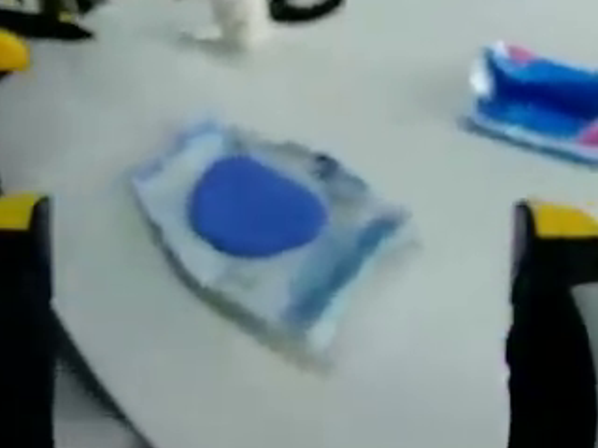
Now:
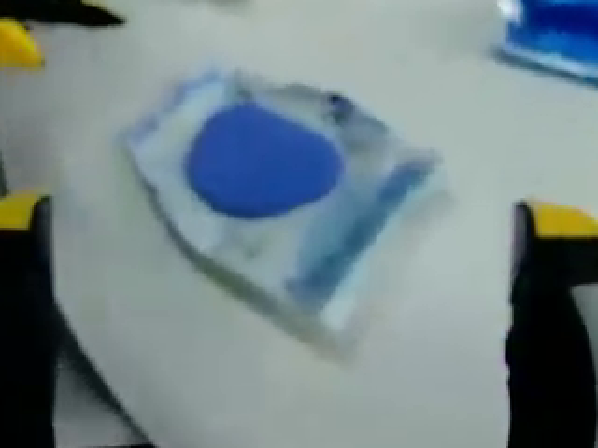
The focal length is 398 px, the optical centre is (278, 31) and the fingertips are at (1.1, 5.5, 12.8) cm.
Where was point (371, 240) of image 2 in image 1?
[349, 278]
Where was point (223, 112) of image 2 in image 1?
[221, 162]
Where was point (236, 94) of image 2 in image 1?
[233, 146]
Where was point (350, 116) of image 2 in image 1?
[334, 174]
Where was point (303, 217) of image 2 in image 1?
[292, 258]
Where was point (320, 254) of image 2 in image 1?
[307, 288]
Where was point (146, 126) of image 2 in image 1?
[151, 168]
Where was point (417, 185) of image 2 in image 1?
[390, 235]
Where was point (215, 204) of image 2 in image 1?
[215, 244]
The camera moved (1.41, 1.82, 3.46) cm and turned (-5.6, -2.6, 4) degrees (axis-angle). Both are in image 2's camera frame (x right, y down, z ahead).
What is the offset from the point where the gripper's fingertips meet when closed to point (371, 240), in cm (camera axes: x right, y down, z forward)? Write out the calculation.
In image 1: (349, 278)
Lens distortion: too large to triangulate
Depth by eye ≈ 14.5 cm
Right of the camera ≈ 3.8 cm
Down from the camera ≈ 8.7 cm
From the fingertips = (right, down, depth) - fingertips = (3.8, 8.7, 14.5) - (1.1, 5.5, 12.8) = (2.7, 3.2, 1.7) cm
Between the fingers? no
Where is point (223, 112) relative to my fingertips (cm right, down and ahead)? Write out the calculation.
In image 1: (221, 162)
Lens distortion: small
Corrected for the turn = (221, 162) rotated by (5.6, 2.6, -4) degrees = (248, 122)
Parallax in x = 248 - 223 = 25 px
Pixels from centre = 248 - 278 = -30 px
Depth = (focal length * move right - pixels from centre * move ahead) / parallax = (398 * 1.41 - (-30) * 3.46) / 25 = (561.18 - (-103.8)) / 25 = 664.98 / 25 = 26.6 cm
Right of the camera ≈ -3.7 cm
Down from the camera ≈ 5.6 cm
From the fingertips = (right, down, depth) - fingertips = (-3.7, 5.6, 26.6) - (1.1, 5.5, 12.8) = (-4.8, 0.1, 13.8) cm
Between the fingers? no
